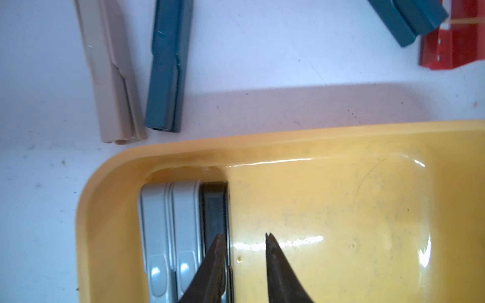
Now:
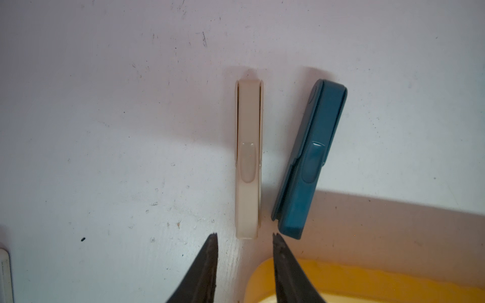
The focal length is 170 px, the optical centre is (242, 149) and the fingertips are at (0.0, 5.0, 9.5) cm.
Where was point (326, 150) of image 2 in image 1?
[177, 38]
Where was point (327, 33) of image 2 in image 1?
out of view
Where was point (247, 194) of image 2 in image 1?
[103, 96]
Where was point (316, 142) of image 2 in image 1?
[162, 30]
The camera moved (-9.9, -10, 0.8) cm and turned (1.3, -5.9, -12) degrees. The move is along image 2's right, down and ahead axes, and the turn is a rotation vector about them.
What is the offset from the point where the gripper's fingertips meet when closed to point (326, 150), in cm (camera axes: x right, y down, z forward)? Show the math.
Same point in image 1: (177, 38)
Lens distortion: small
Corrected for the turn = (177, 38) rotated by (-1.3, 5.9, 12) degrees = (220, 37)
Shift in y = 37 − 150 = -113 px
Pixels from centre = 37 − 149 = -112 px
Depth = (focal length × move down − pixels from centre × move ahead) ÷ shift = (170 × (-10) − (-112) × 0.8) ÷ (-113) = (-1700 − (-89.6)) ÷ (-113) = -1610.4 ÷ (-113) = 14.3 cm
Right of the camera = (x − centre x) × depth ÷ focal length = (326 − 242) × 14.3 ÷ 170 = 7.1 cm
Down from the camera = (y − centre y) × depth ÷ focal length = (150 − 149) × 14.3 ÷ 170 = 0.1 cm
Offset = (right, down, depth) − fingertips = (7.1, 0.1, 14.3) − (0.0, 5.0, 9.5) = (7.1, -4.9, 4.8) cm
Would the fingertips close on that exact spot? no
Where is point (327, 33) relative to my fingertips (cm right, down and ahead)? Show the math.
Same point in image 1: out of view, so can't triangulate
Depth ≈ 18.2 cm
Right of the camera ≈ 9.1 cm
Down from the camera ≈ -11.6 cm
Offset = (right, down, depth) − fingertips = (9.1, -11.6, 18.2) − (0.0, 5.0, 9.5) = (9.1, -16.6, 8.7) cm
Would the fingertips close on that exact spot? no
